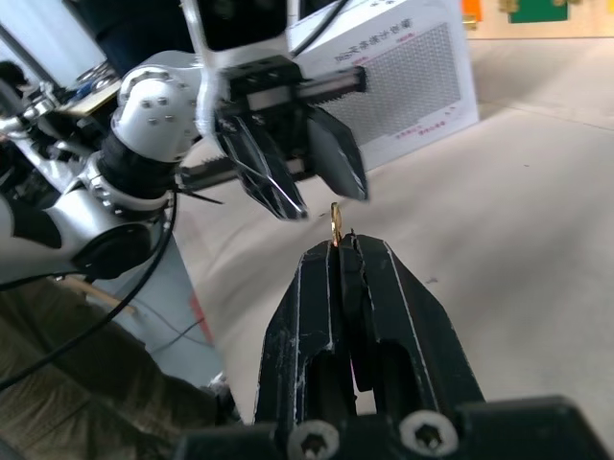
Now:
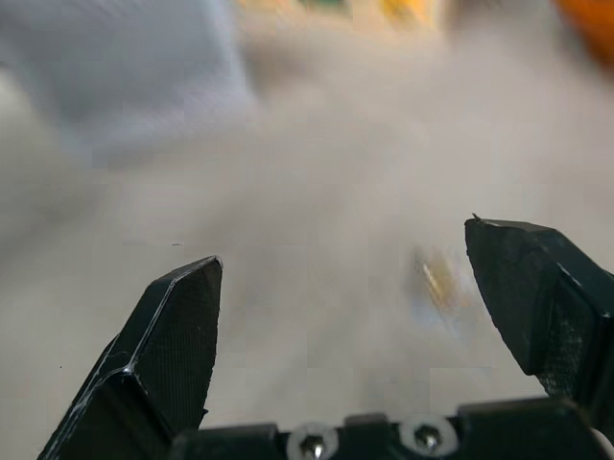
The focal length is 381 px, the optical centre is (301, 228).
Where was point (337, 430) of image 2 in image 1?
on the gripper
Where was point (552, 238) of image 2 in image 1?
on the gripper
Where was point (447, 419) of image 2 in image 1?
on the gripper
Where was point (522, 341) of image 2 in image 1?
on the gripper
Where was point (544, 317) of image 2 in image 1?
on the gripper
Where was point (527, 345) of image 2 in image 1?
on the gripper
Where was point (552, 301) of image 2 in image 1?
on the gripper
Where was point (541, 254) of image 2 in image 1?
on the gripper
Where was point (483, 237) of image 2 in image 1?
on the gripper
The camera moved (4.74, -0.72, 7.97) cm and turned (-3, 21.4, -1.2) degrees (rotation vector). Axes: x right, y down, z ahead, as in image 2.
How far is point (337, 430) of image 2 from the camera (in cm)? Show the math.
Match in image 1: it moves with the camera, so can't triangulate
Estimated depth ≈ 5.7 cm
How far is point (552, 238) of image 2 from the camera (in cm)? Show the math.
Match in image 1: it moves with the camera, so can't triangulate
Estimated depth ≈ 7.2 cm
